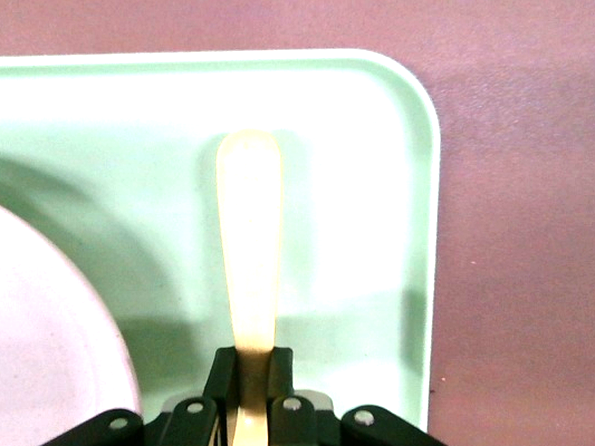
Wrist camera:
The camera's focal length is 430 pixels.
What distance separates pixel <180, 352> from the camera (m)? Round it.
0.18

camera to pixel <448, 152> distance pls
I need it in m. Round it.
0.18

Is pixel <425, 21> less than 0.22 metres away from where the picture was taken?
yes

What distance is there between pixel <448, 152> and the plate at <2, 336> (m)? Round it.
0.20

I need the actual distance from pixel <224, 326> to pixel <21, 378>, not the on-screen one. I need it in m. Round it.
0.09

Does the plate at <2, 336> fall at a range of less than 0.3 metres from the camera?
yes

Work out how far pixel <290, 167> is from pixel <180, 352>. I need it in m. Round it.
0.09

